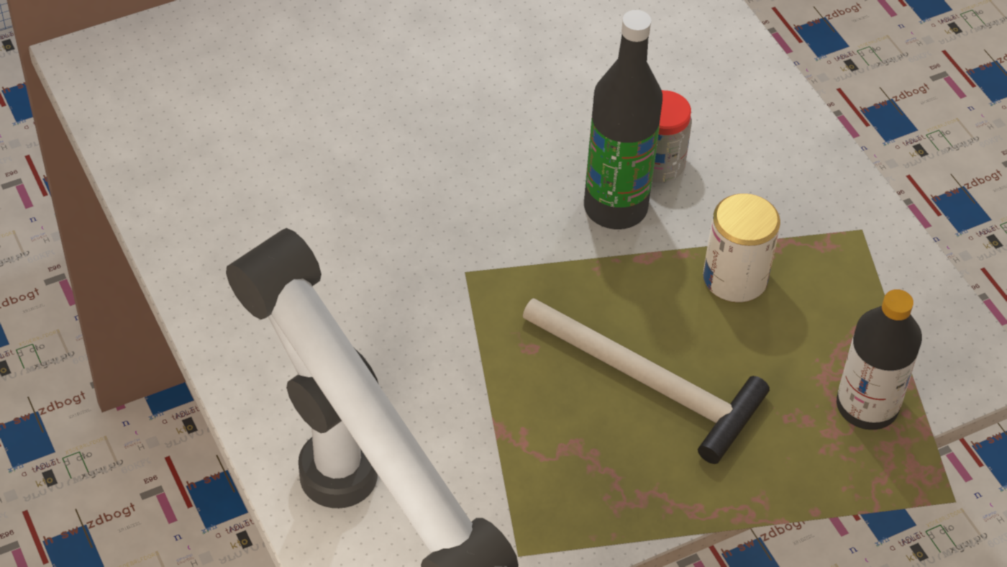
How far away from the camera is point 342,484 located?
208.6 centimetres

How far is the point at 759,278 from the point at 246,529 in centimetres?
106.6

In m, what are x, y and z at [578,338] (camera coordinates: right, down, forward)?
(0.082, 0.060, 2.226)

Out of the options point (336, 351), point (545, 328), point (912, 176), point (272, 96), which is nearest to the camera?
point (336, 351)

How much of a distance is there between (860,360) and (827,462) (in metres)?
0.12

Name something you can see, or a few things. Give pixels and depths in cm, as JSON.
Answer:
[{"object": "can", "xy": [741, 247], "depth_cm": 220.9}]

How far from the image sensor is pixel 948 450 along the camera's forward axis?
10.265 ft

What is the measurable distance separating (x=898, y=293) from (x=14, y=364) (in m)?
1.61

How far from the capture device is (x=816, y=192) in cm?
239.5

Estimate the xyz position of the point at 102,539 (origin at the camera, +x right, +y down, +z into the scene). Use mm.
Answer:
(-590, 376, 2989)

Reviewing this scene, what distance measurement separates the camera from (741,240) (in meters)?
2.20

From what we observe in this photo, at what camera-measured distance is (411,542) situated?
208.7 centimetres

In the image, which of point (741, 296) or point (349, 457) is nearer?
point (349, 457)

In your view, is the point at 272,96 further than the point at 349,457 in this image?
Yes

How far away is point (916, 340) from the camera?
209.3 centimetres

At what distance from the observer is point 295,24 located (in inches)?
100.00

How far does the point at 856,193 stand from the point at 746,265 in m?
0.24

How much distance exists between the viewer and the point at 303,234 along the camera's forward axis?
233.3cm
